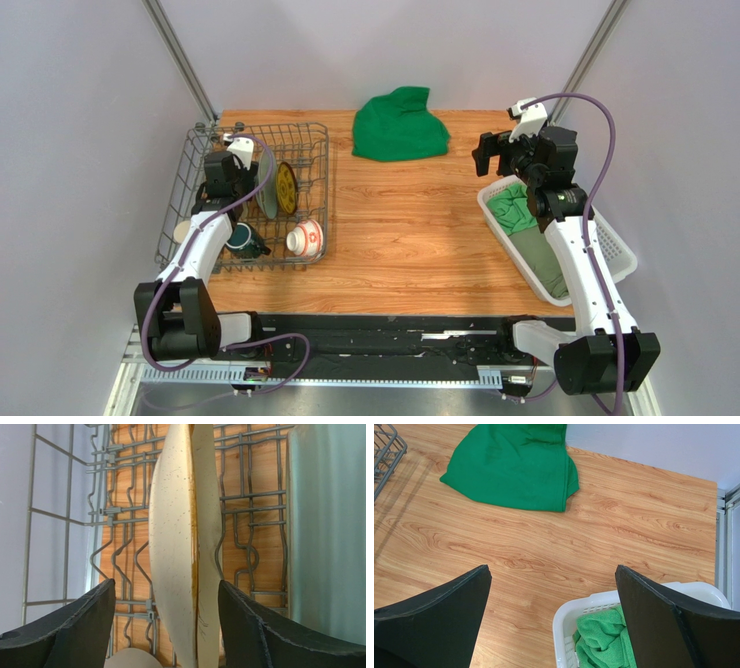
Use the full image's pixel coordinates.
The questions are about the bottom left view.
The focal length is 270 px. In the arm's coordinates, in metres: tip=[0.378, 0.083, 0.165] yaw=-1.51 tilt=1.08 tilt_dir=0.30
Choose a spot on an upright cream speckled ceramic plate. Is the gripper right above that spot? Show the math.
Upright cream speckled ceramic plate: pixel (175, 558)
Spot straight below the gripper: (223, 592)
Error right in the picture ~ 0.017 m, ignoring height (the point only appears left of the landing spot because of the viewpoint)
Error up in the picture ~ 0.013 m
Picture right, in the arm's axes = (cos(yaw), sin(yaw)) = (cos(-1.51), sin(-1.51)) = (0.061, -0.998)
Picture up, in the arm's axes = (-sin(yaw), cos(yaw)) = (0.998, 0.061)
Move = error right * picture right + error up * picture up = 0.017 * (0.061, -0.998) + 0.013 * (0.998, 0.061) = (0.014, -0.016) m
New position = tip + move = (0.378, 0.083) + (0.014, -0.016) = (0.392, 0.067) m
Length of the move = sqrt(0.014**2 + (-0.016)**2) = 0.021 m
Lined up (within 0.02 m)? 0.021 >= 0.02, so no
